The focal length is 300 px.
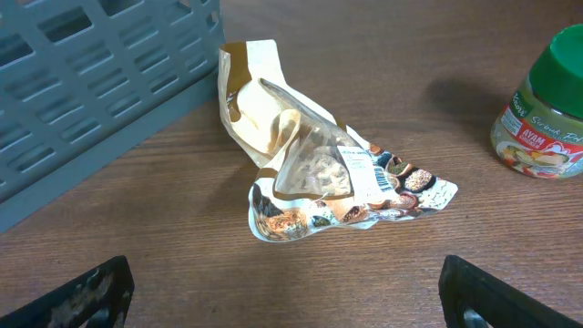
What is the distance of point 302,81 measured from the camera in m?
0.310

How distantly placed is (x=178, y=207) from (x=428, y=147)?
20.9cm

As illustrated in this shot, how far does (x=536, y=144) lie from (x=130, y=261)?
0.962ft

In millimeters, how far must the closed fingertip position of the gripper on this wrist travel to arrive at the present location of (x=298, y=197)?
73

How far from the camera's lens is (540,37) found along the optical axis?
313mm

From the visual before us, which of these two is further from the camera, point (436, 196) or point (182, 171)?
point (182, 171)

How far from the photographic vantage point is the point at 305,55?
0.337 metres

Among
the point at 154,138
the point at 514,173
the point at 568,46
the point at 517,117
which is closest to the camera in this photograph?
the point at 568,46

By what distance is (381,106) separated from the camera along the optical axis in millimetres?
277

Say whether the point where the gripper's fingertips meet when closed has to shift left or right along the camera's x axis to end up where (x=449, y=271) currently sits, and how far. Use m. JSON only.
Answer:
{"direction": "right", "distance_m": 0.049}

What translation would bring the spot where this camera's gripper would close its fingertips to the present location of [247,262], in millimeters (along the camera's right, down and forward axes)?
(-28, 34, 108)

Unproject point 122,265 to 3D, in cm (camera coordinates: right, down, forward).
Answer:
(-5.0, 3.1, 8.9)

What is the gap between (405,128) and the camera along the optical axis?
10.19 inches

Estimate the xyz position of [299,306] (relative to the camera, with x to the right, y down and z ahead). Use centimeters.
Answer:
(0.6, 8.9, 18.3)

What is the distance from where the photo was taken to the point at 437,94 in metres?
0.279

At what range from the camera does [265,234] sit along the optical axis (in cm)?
13.7

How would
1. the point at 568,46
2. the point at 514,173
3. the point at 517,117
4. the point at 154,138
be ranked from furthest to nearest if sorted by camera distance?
the point at 154,138, the point at 514,173, the point at 517,117, the point at 568,46

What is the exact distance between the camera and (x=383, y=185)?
200mm

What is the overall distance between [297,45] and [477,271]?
12.64 inches

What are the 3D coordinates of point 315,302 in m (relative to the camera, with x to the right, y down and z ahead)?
(0.017, 0.087, 0.184)

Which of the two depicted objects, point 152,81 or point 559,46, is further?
point 152,81

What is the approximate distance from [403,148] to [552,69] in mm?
104

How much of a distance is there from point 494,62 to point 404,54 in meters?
0.088

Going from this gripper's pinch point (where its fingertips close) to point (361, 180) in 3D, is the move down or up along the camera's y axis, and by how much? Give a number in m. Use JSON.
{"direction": "up", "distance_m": 0.024}

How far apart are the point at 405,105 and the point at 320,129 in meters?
0.122

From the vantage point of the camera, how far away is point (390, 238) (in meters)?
0.203

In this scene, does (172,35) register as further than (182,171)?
No
